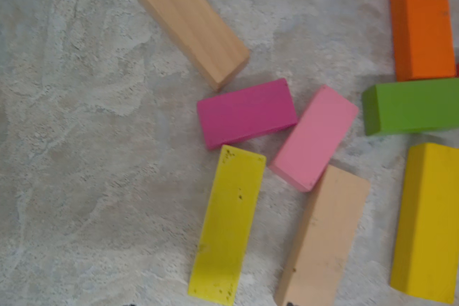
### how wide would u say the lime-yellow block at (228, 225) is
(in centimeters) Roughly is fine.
3 centimeters.

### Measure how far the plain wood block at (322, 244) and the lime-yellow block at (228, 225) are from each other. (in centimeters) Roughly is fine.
6 centimeters.

